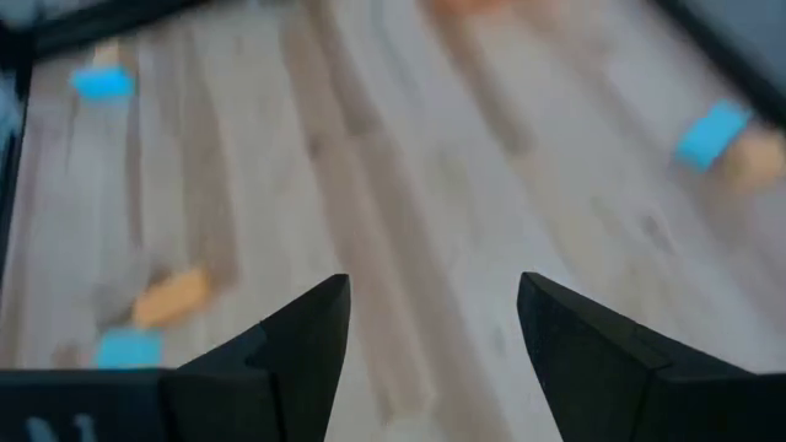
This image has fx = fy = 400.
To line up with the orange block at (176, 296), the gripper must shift left.
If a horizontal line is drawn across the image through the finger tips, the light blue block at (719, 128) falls above it.
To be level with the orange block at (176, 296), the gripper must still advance 19.8 cm.
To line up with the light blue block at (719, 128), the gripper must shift right.
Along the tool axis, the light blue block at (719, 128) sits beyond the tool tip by 25.4 cm.
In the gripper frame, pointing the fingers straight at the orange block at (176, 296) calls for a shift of 20.0 cm to the left and 12.1 cm down.
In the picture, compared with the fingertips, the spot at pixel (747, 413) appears lower.
